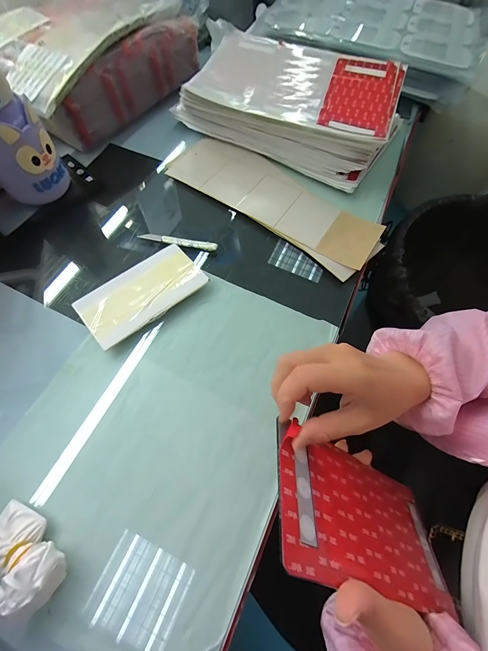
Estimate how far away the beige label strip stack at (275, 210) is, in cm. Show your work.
Edges: (186, 150), (368, 258)
Physical size across the line of sight ≈ 32.5 cm
Size in pixels = √((368 − 186)² + (258 − 150)²) = 212 px
Focal length ≈ 290 px
Distance from the camera = focal length × physical size ÷ size in pixels = 290 × 32.5 ÷ 212 = 44.5 cm
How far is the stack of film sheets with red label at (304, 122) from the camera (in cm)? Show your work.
Edges: (206, 62), (392, 138)
Physical size across the line of sight ≈ 34.5 cm
Size in pixels = √((392 − 206)² + (138 − 62)²) = 201 px
Distance from the camera = focal length × physical size ÷ size in pixels = 290 × 34.5 ÷ 201 = 49.8 cm
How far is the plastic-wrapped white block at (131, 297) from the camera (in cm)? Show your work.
Edges: (88, 330), (194, 263)
Physical size across the line of sight ≈ 15.8 cm
Size in pixels = √((194 − 88)² + (330 − 263)²) = 125 px
Distance from the camera = focal length × physical size ÷ size in pixels = 290 × 15.8 ÷ 125 = 36.7 cm
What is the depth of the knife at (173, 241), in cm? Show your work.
Edges: (138, 235), (217, 248)
Physical size across the line of sight ≈ 11.5 cm
Size in pixels = √((217 − 138)² + (248 − 235)²) = 80 px
Distance from the camera = focal length × physical size ÷ size in pixels = 290 × 11.5 ÷ 80 = 41.7 cm
